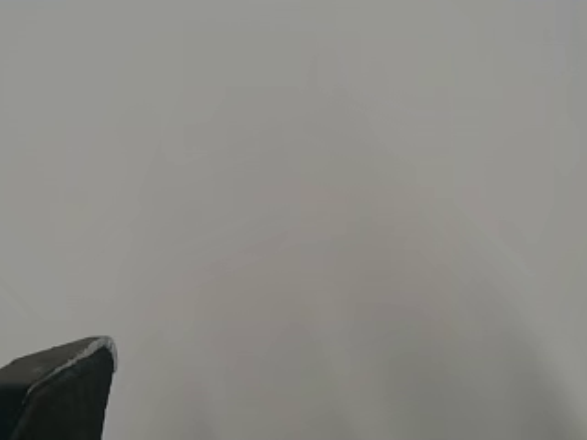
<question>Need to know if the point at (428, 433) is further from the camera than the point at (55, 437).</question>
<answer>yep</answer>
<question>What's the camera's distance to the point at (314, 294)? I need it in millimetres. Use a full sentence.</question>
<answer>In camera coordinates, the point at (314, 294) has a depth of 171 millimetres.</answer>
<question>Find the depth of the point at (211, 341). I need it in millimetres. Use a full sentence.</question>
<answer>The point at (211, 341) appears at a camera distance of 163 millimetres.</answer>
